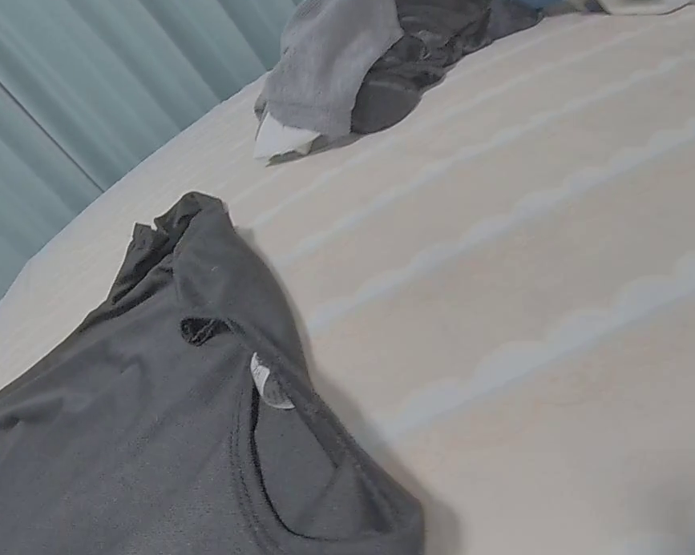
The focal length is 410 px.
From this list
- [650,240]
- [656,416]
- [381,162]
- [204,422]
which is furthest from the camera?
[381,162]

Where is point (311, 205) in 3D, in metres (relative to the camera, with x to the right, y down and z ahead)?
(-0.025, -0.052, 0.307)

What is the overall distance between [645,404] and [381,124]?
306 millimetres

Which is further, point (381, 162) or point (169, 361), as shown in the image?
point (381, 162)

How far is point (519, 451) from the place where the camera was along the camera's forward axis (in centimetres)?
11.3

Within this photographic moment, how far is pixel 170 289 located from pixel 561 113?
30.4 cm

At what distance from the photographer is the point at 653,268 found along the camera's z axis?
142 mm

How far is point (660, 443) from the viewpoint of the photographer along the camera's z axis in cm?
9.6

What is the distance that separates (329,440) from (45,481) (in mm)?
214

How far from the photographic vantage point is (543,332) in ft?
0.47

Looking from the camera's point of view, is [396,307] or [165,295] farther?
[165,295]

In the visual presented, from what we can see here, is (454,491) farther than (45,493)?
No

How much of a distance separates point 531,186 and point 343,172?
0.499 ft

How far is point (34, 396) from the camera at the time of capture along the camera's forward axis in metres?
0.30

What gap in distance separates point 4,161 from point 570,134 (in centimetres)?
188.1

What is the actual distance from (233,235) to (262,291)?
0.248ft

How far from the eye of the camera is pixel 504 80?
13.16 inches

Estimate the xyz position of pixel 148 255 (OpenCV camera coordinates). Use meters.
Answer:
(-0.172, -0.025, 0.345)

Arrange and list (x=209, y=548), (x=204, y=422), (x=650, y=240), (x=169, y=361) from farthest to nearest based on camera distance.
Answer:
(x=169, y=361) > (x=204, y=422) > (x=650, y=240) > (x=209, y=548)

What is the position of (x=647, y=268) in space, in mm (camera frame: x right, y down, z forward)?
(112, -9, 143)

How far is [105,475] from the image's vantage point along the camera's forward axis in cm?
17.9

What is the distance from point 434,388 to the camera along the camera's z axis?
0.14 metres

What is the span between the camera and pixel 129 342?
281 mm
